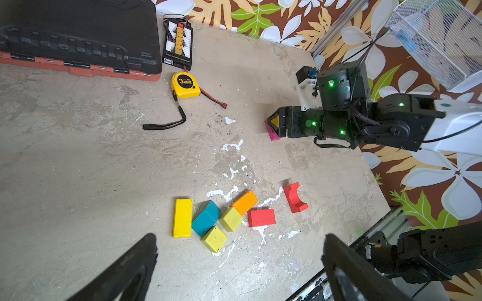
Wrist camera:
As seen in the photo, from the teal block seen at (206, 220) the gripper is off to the right.
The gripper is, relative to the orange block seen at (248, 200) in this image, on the left.
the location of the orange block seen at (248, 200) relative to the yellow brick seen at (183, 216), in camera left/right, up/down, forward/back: 5 inches to the right, 0 inches up and 3 inches forward
